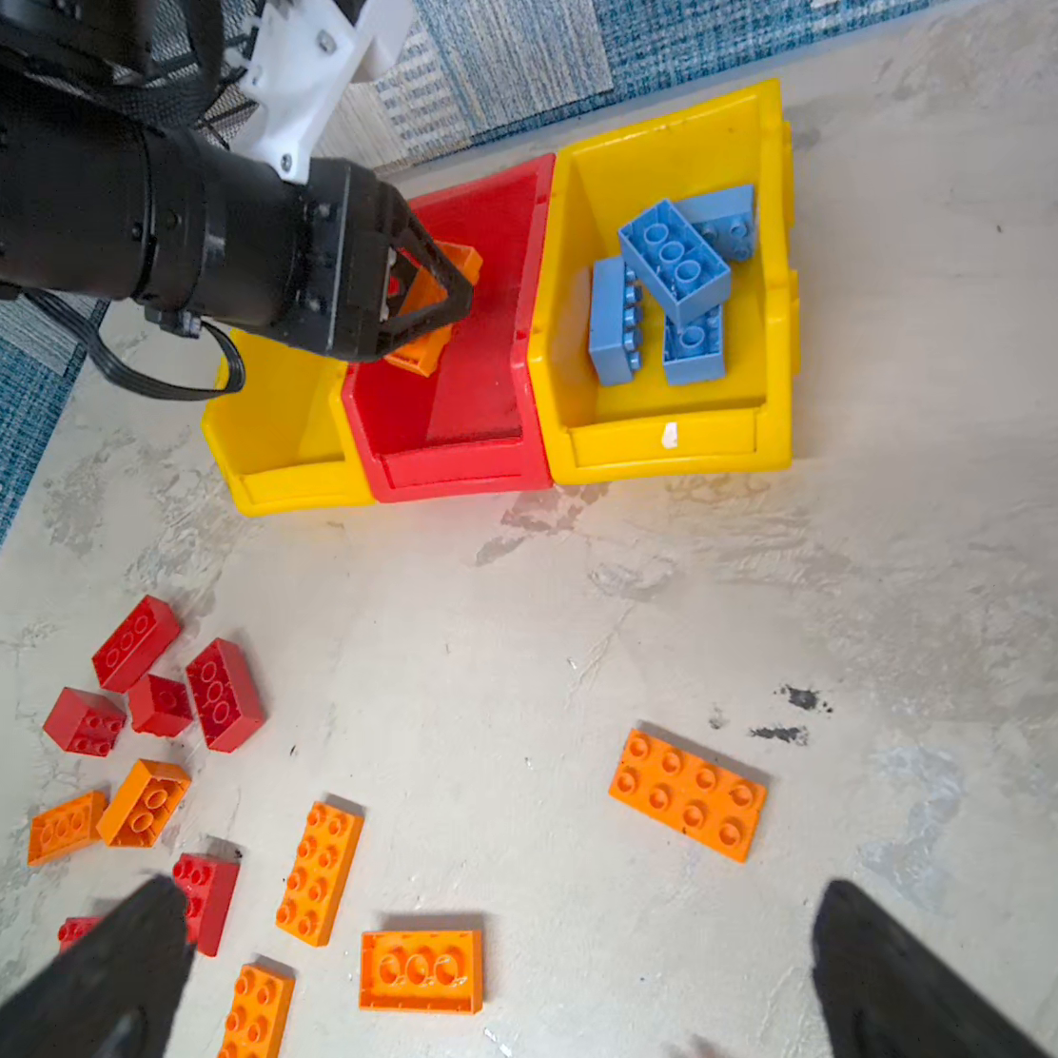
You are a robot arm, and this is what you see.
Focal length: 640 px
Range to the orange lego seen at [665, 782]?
Roughly 29.4 cm.
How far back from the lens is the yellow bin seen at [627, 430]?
Roughly 32.5 cm.
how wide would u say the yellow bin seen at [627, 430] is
Roughly 12.3 cm.
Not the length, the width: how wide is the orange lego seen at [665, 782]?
Roughly 3.1 cm.
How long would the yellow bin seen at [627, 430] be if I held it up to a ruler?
Roughly 18.0 cm.
